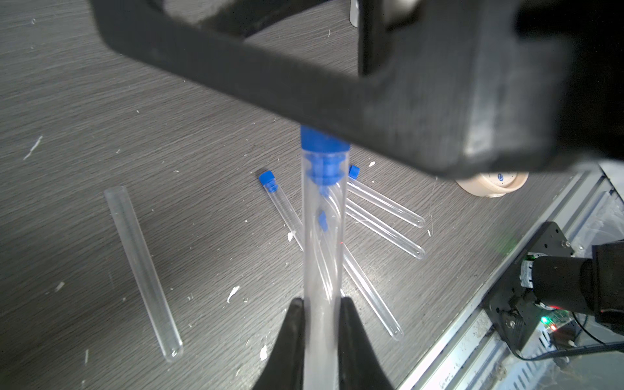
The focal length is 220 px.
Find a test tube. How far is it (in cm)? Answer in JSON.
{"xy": [118, 198], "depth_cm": 19.5}
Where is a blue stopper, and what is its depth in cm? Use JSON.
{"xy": [267, 179], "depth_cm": 23.2}
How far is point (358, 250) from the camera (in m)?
0.25
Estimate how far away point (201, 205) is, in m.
0.22
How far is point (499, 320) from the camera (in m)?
0.28
